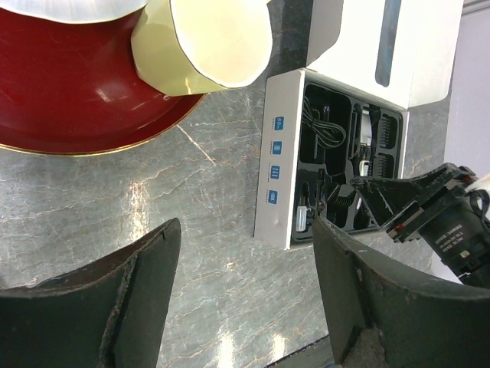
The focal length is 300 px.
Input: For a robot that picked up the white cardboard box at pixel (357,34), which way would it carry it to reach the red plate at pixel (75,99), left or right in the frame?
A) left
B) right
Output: A
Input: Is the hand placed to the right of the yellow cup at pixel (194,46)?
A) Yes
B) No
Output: A
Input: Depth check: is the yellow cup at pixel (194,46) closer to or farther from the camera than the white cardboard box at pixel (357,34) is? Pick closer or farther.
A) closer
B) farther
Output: A
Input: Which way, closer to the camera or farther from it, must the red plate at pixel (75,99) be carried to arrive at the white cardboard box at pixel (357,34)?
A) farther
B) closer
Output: A
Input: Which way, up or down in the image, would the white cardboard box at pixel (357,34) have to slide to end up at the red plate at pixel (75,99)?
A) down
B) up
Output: A
